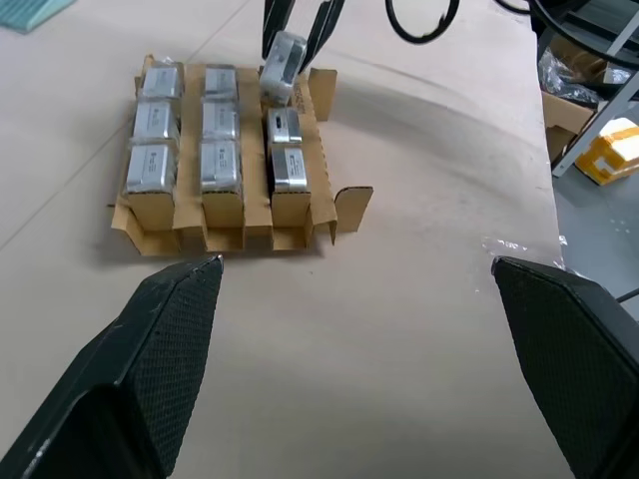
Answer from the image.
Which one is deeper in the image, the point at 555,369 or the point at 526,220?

point at 526,220

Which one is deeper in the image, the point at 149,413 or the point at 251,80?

point at 251,80

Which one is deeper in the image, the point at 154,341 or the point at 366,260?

point at 366,260

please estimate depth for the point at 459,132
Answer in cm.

40.7

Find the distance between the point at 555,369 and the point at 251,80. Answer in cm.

31.3

